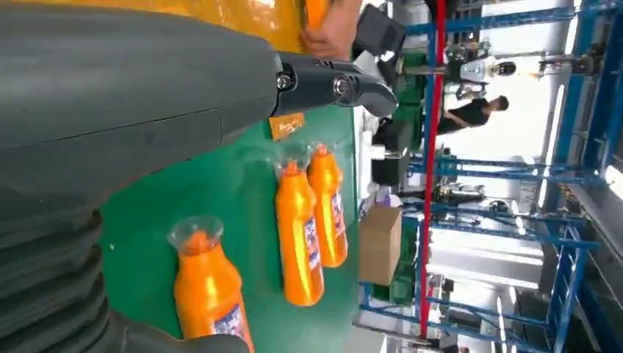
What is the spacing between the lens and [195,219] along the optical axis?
38.1 cm

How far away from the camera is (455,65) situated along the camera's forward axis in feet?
11.71

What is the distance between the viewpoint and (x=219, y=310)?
14.52 inches

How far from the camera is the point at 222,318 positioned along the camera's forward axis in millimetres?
373

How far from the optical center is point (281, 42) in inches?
21.13

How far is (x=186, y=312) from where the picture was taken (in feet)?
1.19

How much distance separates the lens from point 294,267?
54.6 cm

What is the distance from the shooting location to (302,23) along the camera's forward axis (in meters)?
0.59
